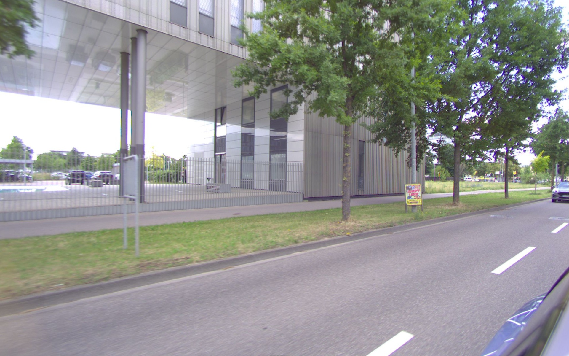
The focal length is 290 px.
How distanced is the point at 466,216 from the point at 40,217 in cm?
1580

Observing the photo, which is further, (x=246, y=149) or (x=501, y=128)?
(x=246, y=149)

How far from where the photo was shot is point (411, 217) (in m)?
10.3

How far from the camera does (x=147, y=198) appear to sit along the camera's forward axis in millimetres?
13496

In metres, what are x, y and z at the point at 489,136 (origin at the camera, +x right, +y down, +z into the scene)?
(13.26, -2.33, 18.71)

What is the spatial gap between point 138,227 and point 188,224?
1.46 meters

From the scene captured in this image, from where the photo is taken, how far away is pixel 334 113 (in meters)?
9.23

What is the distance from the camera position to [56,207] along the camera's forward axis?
10.4m

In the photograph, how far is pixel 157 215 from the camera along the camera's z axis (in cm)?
1113

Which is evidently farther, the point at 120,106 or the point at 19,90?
the point at 19,90

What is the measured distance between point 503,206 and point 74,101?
101 ft

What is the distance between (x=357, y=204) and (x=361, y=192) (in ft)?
18.3

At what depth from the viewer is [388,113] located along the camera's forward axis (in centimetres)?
1788

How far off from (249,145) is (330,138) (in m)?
6.29

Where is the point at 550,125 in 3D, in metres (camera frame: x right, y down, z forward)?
(32.30, -5.66, 35.17)

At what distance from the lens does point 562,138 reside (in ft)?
112

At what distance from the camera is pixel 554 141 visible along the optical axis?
34098mm

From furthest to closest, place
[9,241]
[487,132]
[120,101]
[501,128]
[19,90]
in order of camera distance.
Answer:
[19,90], [487,132], [501,128], [120,101], [9,241]

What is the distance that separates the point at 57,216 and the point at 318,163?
13235 mm

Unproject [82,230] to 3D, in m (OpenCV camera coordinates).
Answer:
(-5.33, 1.44, 7.91)

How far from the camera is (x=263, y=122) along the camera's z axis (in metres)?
20.8

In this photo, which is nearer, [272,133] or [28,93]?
[272,133]

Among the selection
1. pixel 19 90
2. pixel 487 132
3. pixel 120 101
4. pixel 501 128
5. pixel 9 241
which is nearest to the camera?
pixel 9 241
